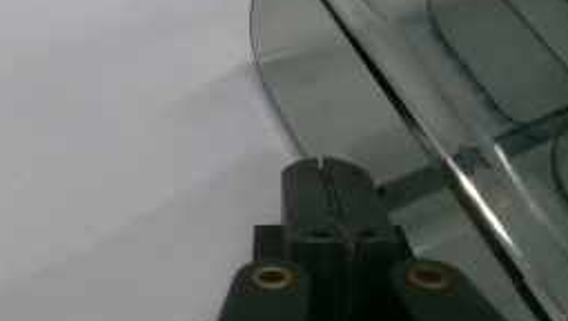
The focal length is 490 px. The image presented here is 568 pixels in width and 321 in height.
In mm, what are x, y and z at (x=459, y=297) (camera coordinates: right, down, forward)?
(24, 19, 66)

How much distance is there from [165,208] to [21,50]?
63mm

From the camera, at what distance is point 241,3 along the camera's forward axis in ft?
0.501

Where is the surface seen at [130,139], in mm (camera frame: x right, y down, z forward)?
(-39, -5, 123)

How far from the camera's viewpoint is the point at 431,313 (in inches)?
2.46

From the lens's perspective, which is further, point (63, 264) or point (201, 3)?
point (201, 3)

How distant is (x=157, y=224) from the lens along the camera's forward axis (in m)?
0.113

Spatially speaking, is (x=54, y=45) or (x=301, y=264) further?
(x=54, y=45)

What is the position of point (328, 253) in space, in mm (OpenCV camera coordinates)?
(7, 14, 74)

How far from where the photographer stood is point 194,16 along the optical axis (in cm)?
14.7

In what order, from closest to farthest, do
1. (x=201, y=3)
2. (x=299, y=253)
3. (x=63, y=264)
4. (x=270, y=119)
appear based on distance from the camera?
(x=299, y=253) → (x=63, y=264) → (x=270, y=119) → (x=201, y=3)

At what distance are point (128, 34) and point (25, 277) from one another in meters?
0.073

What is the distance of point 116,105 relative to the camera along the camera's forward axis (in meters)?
0.127

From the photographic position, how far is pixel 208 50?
5.58 inches

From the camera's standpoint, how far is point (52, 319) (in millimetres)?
99

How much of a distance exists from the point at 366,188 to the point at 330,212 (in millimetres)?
11

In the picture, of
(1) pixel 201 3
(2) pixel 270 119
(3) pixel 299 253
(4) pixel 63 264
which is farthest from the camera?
(1) pixel 201 3

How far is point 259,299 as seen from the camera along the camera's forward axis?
6.4 centimetres

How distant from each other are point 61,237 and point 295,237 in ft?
0.204

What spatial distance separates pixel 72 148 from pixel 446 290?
0.310 feet

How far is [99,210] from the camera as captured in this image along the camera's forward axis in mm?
113

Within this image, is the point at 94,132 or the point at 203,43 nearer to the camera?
the point at 94,132
